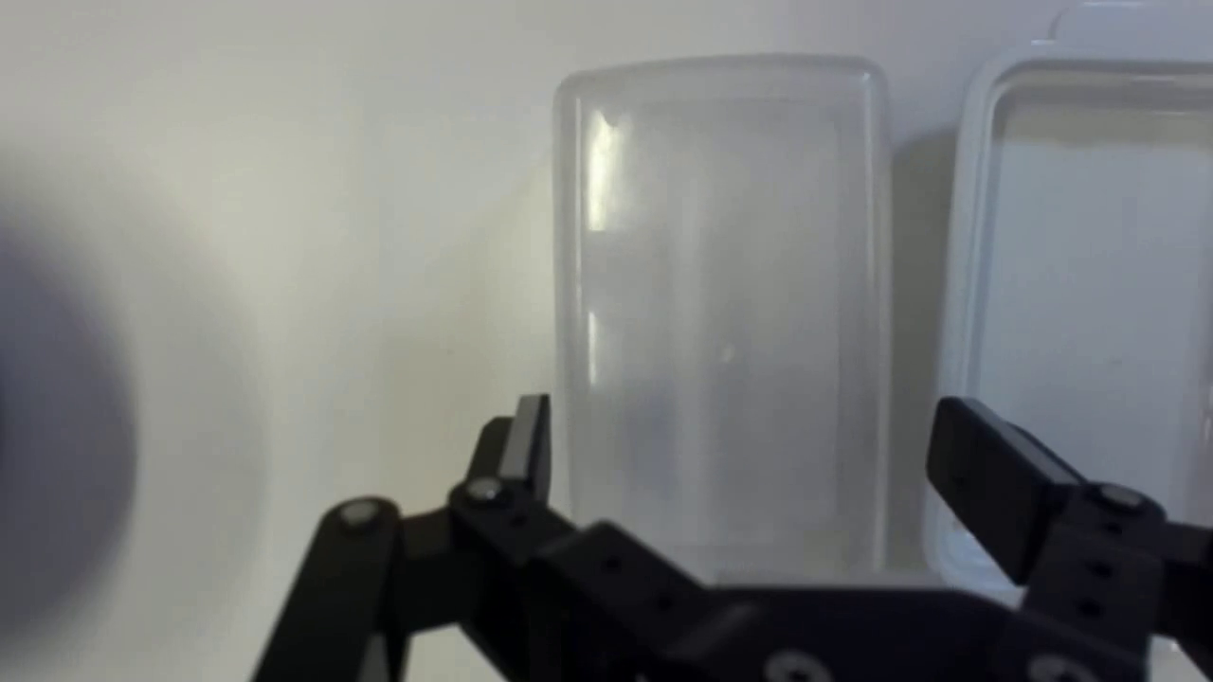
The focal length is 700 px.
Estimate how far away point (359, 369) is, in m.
0.25
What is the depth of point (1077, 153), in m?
0.21
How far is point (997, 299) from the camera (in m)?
0.22
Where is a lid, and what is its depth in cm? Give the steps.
Location: (722, 150)
Endpoints: (558, 318), (888, 318)
Size in pixels = 888 - 558 = 330 px
True size: about 10.8 cm
Distance = focal length * true size / size in pixels = 700 * 10.8 / 330 = 22.9 cm
